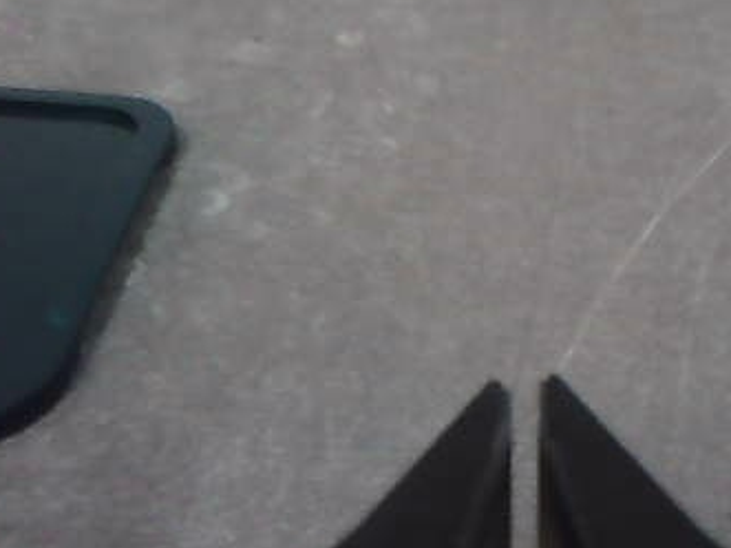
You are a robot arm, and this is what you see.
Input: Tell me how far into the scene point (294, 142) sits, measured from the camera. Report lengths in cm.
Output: Close to 38.5 centimeters.
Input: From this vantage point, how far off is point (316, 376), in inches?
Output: 11.5 inches or so.
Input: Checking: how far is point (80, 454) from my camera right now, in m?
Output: The depth is 0.269 meters.
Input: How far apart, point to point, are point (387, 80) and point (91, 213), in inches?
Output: I'd say 5.7 inches.
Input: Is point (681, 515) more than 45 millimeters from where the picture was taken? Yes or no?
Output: yes
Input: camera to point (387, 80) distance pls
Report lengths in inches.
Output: Its depth is about 16.8 inches.
